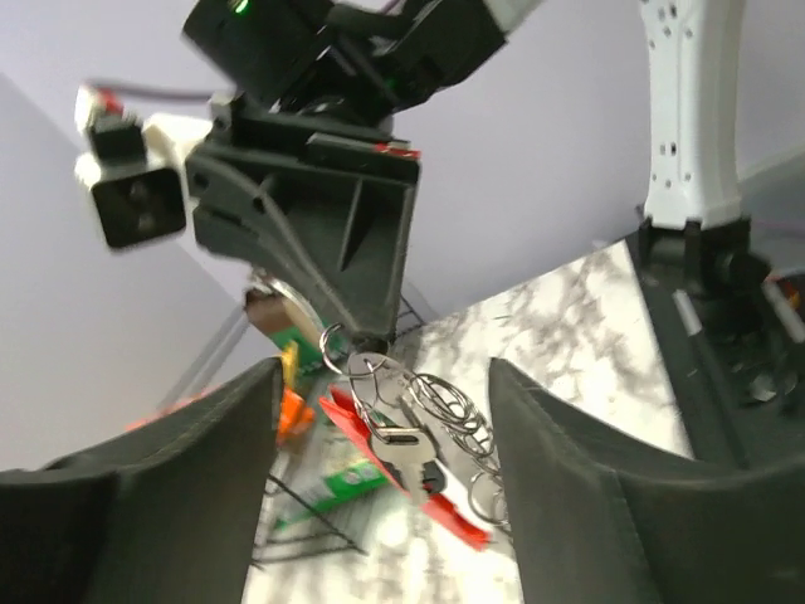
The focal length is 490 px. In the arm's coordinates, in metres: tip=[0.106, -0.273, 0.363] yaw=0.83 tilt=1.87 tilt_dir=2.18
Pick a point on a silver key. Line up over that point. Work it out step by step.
Silver key: at (406, 449)
Where the gripper would land: below the image
Offset right in the image ≈ -0.017 m
Offset up in the image ≈ 0.005 m
Image right, in the arm's axes = (cos(yaw), sin(yaw)) = (cos(0.83), sin(0.83)) = (0.675, 0.738)
Image up, in the arm's axes = (-sin(yaw), cos(yaw)) = (-0.738, 0.675)
Move = offset right * image right + offset up * image up = -0.017 * (0.675, 0.738) + 0.005 * (-0.738, 0.675) = (-0.015, -0.009) m
Target = tip + move = (0.106, -0.273) + (-0.015, -0.009) = (0.091, -0.282) m
Length of the move = sqrt((-0.015)^2 + (-0.009)^2) = 0.017 m
Already lined up (within 0.02 m)? 0.017 < 0.02, so yes
